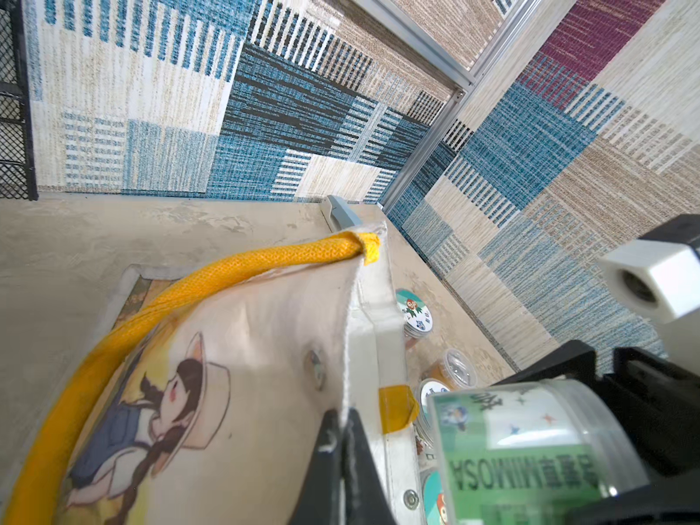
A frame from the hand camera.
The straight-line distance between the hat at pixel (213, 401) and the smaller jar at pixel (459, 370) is 44.8 cm.
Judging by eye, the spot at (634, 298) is 15.9 cm from the camera.
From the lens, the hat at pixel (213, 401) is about 12.4 cm away.
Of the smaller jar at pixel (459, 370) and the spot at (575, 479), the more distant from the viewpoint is the smaller jar at pixel (459, 370).
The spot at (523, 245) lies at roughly 68.5 cm from the camera.
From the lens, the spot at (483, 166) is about 72.8 cm away.
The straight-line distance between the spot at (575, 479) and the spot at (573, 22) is 78.1 cm.
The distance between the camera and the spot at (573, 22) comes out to 58.5 cm.
